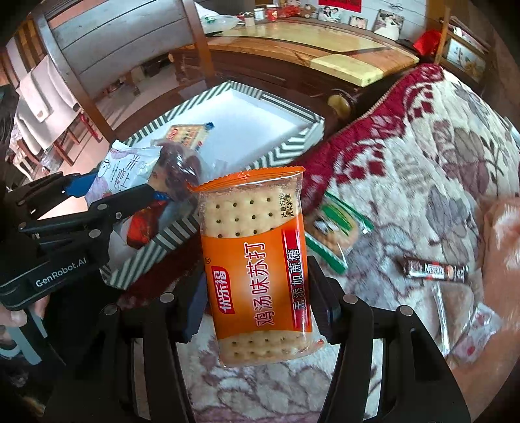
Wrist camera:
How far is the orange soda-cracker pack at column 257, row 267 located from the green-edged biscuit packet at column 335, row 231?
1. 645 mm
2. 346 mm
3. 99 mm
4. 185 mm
3.
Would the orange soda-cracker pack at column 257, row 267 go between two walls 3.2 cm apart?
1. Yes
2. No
2.
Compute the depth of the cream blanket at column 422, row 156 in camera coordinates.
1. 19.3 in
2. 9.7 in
2.
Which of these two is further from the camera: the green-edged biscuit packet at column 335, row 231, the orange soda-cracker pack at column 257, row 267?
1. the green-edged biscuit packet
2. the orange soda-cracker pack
1.
